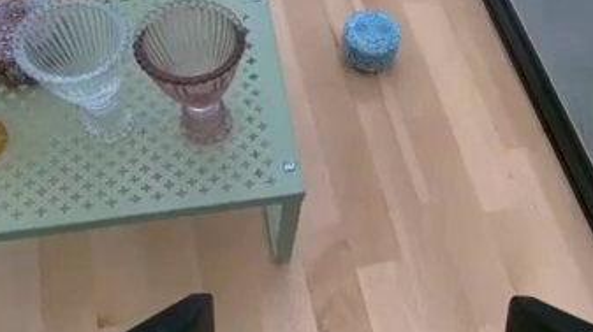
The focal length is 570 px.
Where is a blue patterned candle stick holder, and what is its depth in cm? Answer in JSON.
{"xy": [373, 34], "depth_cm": 60.5}
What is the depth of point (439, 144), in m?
0.59
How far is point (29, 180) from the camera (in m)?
0.40
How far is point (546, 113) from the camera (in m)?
0.61
